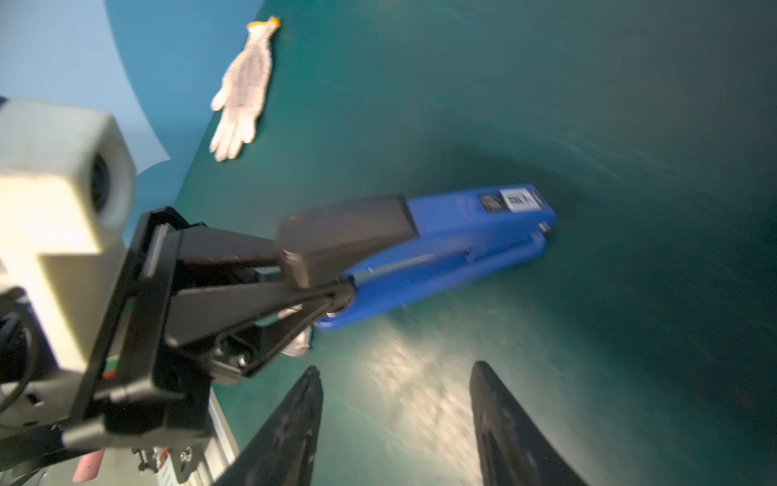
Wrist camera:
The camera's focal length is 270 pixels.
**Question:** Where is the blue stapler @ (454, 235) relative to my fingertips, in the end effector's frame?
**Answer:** Right: 3.3 centimetres; up: 2.2 centimetres; forward: 5.5 centimetres.

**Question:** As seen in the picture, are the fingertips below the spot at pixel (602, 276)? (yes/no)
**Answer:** Yes.

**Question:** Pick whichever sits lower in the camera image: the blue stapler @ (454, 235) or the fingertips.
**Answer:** The fingertips.

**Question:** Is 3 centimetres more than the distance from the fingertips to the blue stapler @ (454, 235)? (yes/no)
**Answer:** No.

